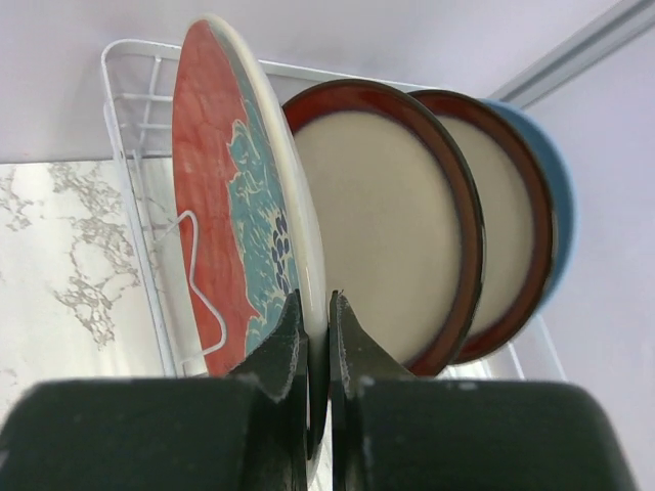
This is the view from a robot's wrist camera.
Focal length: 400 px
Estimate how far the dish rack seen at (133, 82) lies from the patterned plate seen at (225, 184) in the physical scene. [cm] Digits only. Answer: 10
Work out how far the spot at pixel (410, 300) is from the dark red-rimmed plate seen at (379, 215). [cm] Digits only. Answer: 5
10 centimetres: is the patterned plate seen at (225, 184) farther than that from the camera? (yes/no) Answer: yes
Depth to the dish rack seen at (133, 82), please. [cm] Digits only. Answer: 24
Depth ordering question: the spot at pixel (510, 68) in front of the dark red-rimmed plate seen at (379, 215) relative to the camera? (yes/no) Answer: no
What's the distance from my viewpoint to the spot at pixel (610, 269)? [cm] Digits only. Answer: 41
